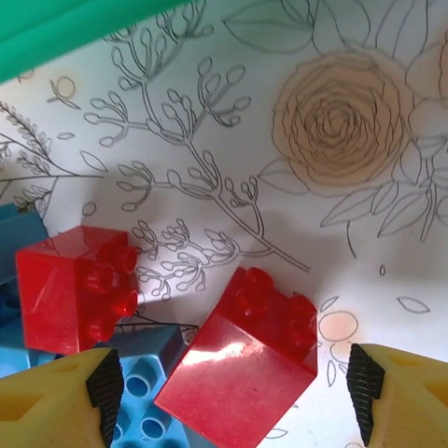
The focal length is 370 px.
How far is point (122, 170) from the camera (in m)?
0.124
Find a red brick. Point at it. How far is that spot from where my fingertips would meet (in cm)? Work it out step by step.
Where the fingertips would meet: at (235, 362), depth ≈ 9.3 cm
Red brick: at (242, 359), depth ≈ 9.5 cm
Ahead = object depth - fingertip depth = 9.5 - 9.3 = 0.2 cm
Right of the fingertips ≈ 0.2 cm
Down from the fingertips ≈ 0.0 cm
Distance = √(ahead² + right² + down²) = √(0.2² + 0.2² + 0.0²) = 0.3 cm
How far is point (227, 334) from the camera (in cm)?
9.4
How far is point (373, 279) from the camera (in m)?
0.114
